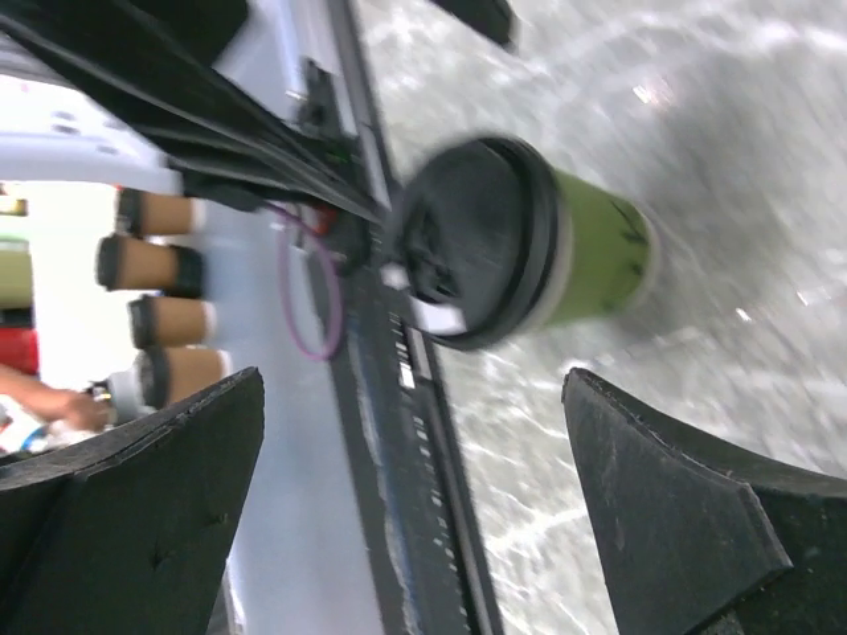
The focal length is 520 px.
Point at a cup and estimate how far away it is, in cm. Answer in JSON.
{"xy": [130, 263], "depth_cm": 72.6}
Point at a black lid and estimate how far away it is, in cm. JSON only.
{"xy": [474, 248], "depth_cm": 20.1}
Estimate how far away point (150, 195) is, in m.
0.768
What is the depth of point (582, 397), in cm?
13.3
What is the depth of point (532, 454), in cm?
33.2
